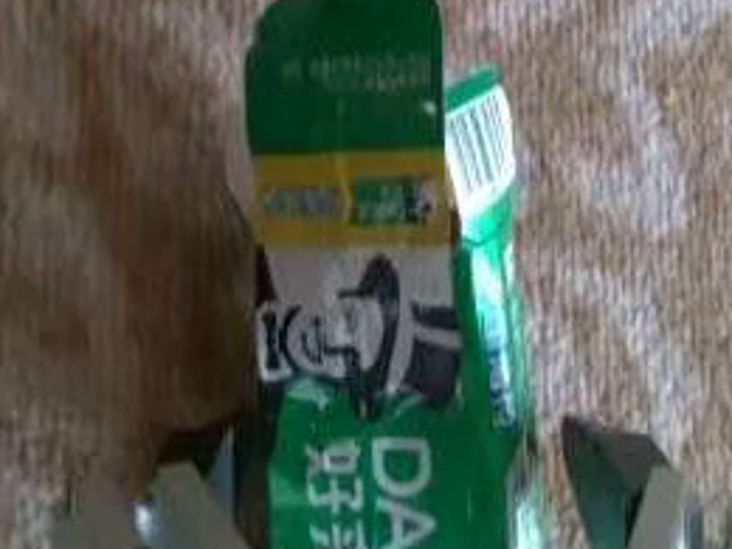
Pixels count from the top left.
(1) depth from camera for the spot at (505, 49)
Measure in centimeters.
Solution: 23
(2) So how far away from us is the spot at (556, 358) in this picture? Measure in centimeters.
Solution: 23
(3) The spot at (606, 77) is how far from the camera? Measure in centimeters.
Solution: 24
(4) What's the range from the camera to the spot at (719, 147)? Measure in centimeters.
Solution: 25
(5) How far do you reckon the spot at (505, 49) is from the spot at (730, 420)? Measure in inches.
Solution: 4
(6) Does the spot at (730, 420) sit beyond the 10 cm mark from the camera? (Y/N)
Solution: Y
